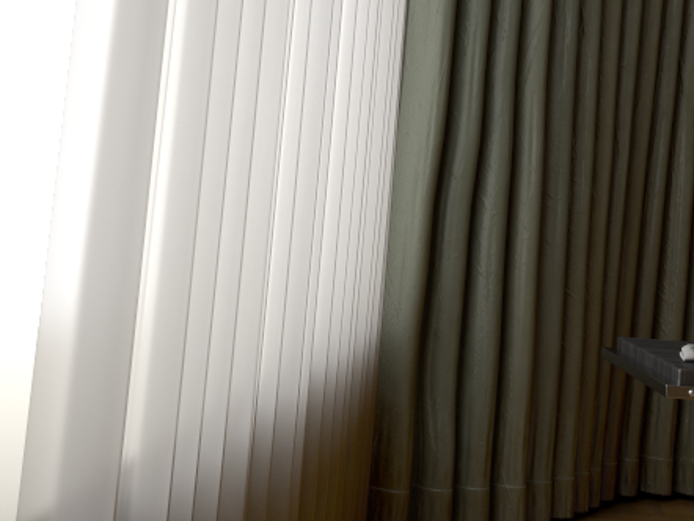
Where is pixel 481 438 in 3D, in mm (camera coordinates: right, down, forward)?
(311, 405, 3267)

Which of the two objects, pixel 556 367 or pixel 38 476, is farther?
pixel 556 367

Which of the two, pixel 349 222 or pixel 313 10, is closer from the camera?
pixel 313 10

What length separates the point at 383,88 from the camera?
8.98 ft

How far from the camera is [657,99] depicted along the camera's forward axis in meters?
3.70

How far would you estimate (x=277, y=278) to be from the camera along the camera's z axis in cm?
188

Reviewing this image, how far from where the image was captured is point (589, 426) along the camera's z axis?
11.6 feet

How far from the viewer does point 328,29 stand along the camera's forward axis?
1.97 m

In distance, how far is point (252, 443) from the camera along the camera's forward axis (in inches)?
71.7

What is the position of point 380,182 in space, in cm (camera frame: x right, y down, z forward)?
(7, -16, 286)

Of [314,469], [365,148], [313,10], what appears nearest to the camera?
[313,10]

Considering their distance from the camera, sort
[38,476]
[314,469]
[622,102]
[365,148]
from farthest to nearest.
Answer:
[622,102]
[365,148]
[314,469]
[38,476]

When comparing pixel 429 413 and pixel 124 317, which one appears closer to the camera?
pixel 124 317

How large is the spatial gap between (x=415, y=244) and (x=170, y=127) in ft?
6.20

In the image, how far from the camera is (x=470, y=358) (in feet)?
10.8

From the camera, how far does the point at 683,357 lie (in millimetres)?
2496

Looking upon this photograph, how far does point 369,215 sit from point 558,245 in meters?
0.78

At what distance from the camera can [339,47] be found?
230cm

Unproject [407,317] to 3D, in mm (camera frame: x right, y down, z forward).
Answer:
(137, 126, 3167)

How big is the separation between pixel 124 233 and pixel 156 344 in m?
0.19

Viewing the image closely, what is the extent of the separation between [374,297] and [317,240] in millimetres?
896

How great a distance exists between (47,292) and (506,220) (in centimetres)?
229

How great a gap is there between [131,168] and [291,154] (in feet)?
2.46
